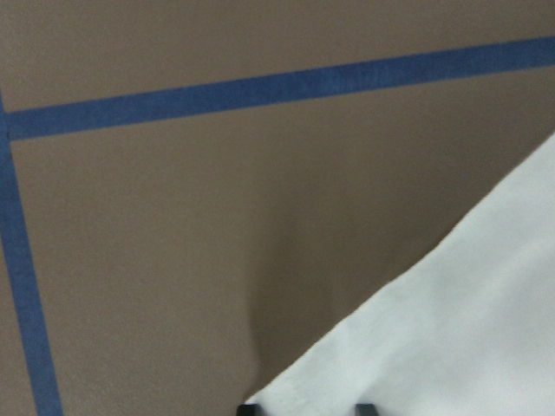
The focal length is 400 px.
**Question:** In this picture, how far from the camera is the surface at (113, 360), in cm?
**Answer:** Estimated at 15.0 cm.

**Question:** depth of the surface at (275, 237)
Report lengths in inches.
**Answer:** 5.7 in, roughly.

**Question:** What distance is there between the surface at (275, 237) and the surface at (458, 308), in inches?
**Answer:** It comes to 2.8 in.

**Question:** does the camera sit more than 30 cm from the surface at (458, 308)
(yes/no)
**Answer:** no

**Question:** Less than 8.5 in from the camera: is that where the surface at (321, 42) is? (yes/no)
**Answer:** yes

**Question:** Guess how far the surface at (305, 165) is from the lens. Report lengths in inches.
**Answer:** It's about 5.6 in away.

